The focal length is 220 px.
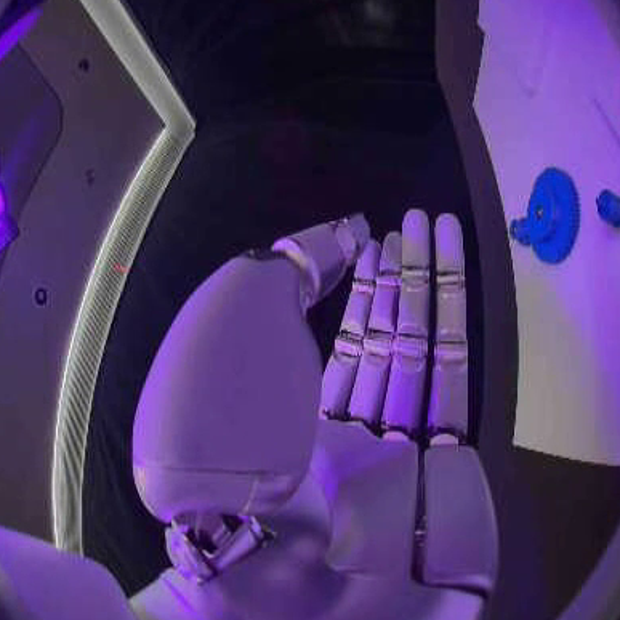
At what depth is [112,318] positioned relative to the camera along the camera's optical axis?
110.4 cm

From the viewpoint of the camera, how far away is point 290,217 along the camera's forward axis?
0.69m

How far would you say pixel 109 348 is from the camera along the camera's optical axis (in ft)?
3.55

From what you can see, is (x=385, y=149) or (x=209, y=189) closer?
(x=385, y=149)

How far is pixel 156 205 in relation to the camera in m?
1.11

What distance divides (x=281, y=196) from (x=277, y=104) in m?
0.45

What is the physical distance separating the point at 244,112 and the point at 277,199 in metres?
0.59

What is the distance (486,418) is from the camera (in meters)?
0.22

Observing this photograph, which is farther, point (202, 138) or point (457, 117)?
point (202, 138)

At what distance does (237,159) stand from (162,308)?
65.6cm

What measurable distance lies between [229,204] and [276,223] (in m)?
0.27

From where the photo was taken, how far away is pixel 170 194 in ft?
3.47

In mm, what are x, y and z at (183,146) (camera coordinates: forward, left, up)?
(1108, 816, 836)

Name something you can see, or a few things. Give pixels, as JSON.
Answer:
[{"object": "gear", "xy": [551, 213]}]

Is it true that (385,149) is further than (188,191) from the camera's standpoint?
No

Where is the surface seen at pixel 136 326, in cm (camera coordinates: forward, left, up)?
(97.3, 94.3, -8.5)

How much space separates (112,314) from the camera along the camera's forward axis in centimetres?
109.9

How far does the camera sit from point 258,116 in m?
0.86
